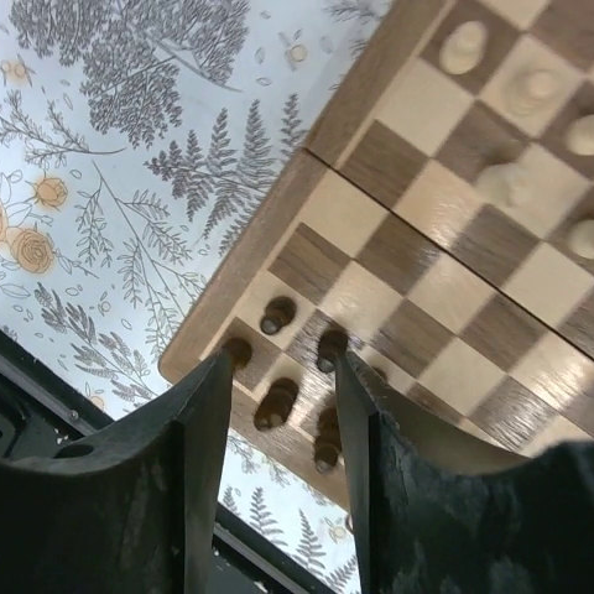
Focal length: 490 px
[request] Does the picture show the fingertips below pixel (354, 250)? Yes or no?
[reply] Yes
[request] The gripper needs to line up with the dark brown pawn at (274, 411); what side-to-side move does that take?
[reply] 4 mm left
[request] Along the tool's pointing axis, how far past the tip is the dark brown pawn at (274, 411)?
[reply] 25 mm
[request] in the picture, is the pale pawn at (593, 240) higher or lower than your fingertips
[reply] Higher
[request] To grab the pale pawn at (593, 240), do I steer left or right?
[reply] Right
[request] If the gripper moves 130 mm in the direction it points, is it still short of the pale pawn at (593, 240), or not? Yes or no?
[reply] No
